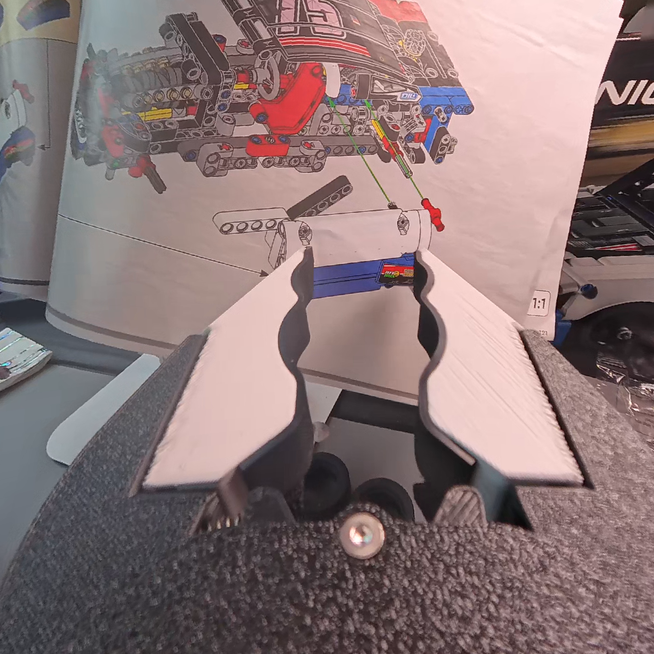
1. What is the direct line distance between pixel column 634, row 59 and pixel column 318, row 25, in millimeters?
They're about 186 mm apart.
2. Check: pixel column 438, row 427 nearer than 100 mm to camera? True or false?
true
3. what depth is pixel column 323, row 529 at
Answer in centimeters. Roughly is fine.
Maybe 6 cm.
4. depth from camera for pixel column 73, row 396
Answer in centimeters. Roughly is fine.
Maybe 41 cm.
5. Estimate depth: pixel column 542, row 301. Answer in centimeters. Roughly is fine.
Estimated at 17 cm.
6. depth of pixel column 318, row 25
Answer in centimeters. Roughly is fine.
Estimated at 14 cm.
